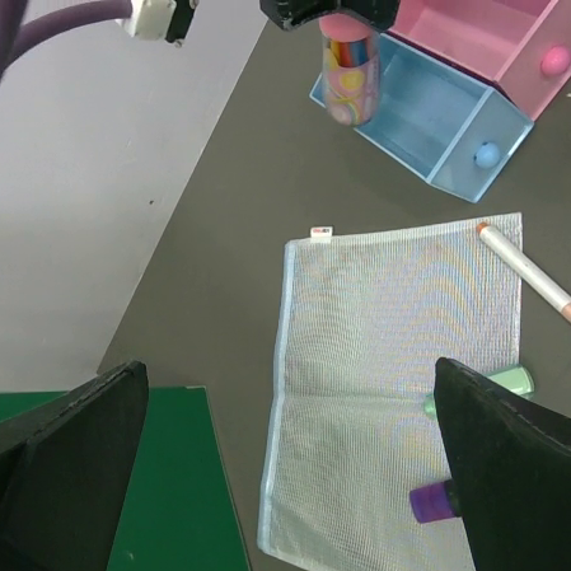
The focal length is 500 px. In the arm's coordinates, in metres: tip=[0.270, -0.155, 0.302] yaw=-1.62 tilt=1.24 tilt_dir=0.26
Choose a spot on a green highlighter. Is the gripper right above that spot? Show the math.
Green highlighter: pixel (514, 378)
Spot straight below the gripper: (556, 405)
Gap right in the image ≈ -0.022 m
Gap up in the image ≈ 0.020 m
Image right, in the arm's axes = (cos(yaw), sin(yaw)) = (cos(-1.62), sin(-1.62)) = (-0.049, -0.999)
Image up, in the arm's axes = (-sin(yaw), cos(yaw)) = (0.999, -0.049)
Move = gap right × image right + gap up × image up = -0.022 × (-0.049, -0.999) + 0.020 × (0.999, -0.049) = (0.021, 0.021) m
Goal = tip + move = (0.270, -0.155) + (0.021, 0.021) = (0.291, -0.134) m
Length of the move = √(0.021² + 0.021²) = 0.030 m
Lined up (within 0.02 m)? 0.030 ≥ 0.02, so no
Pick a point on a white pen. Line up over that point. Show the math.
White pen: pixel (495, 240)
Spot straight below the gripper: (556, 405)
Gap right in the image ≈ -0.023 m
Gap up in the image ≈ 0.127 m
Image right, in the arm's axes = (cos(yaw), sin(yaw)) = (cos(-1.62), sin(-1.62)) = (-0.049, -0.999)
Image up, in the arm's axes = (-sin(yaw), cos(yaw)) = (0.999, -0.049)
Move = gap right × image right + gap up × image up = -0.023 × (-0.049, -0.999) + 0.127 × (0.999, -0.049) = (0.128, 0.017) m
Goal = tip + move = (0.270, -0.155) + (0.128, 0.017) = (0.398, -0.138) m
Length of the move = √(0.128² + 0.017²) = 0.129 m
Already lined up (within 0.02 m)? 0.129 ≥ 0.02, so no
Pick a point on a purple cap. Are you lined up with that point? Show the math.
Purple cap: pixel (429, 501)
Spot straight below the gripper: (556, 405)
Gap right in the image ≈ -0.096 m
Gap up in the image ≈ -0.071 m
Image right, in the arm's axes = (cos(yaw), sin(yaw)) = (cos(-1.62), sin(-1.62)) = (-0.049, -0.999)
Image up, in the arm's axes = (-sin(yaw), cos(yaw)) = (0.999, -0.049)
Move = gap right × image right + gap up × image up = -0.096 × (-0.049, -0.999) + (-0.071) × (0.999, -0.049) = (-0.066, 0.099) m
Goal = tip + move = (0.270, -0.155) + (-0.066, 0.099) = (0.204, -0.056) m
Length of the move = √((-0.066)² + 0.099²) = 0.119 m
Lined up (within 0.02 m)? 0.119 ≥ 0.02, so no
